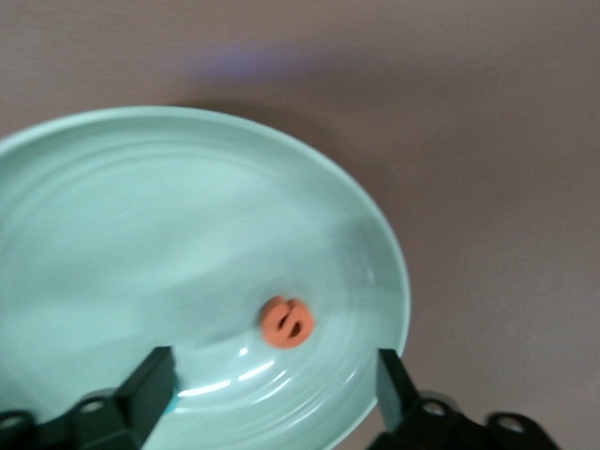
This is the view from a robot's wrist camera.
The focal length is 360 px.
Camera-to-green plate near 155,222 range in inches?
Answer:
5.9
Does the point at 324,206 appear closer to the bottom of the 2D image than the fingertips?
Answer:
no
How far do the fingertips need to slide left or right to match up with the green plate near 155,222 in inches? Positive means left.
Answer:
+2.0
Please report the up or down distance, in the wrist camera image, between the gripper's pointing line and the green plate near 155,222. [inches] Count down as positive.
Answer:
-2.5
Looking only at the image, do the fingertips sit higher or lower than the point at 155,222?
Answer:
lower
